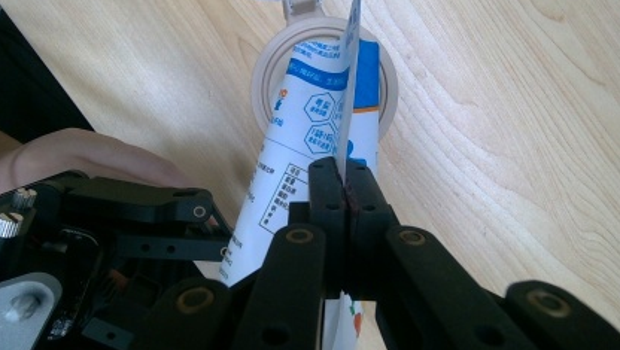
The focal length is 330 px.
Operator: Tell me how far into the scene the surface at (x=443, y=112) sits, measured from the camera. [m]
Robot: 0.266
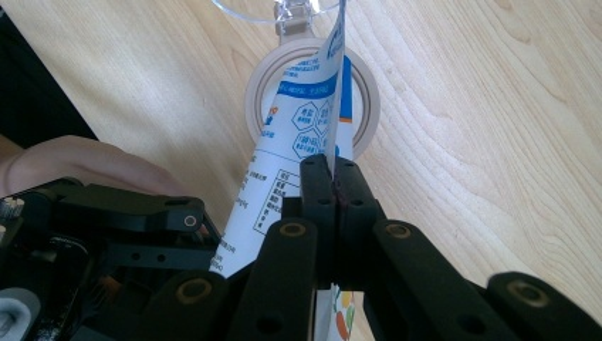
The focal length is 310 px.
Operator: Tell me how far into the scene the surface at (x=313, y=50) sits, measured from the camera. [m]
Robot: 0.174
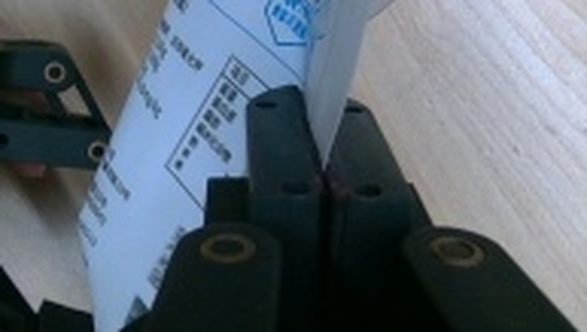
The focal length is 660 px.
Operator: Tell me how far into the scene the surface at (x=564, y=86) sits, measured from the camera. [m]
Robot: 0.272
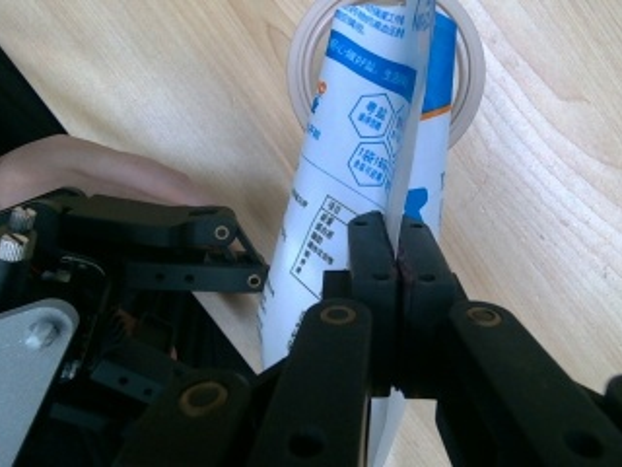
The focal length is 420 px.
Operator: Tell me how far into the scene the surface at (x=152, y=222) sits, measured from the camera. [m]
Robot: 0.149
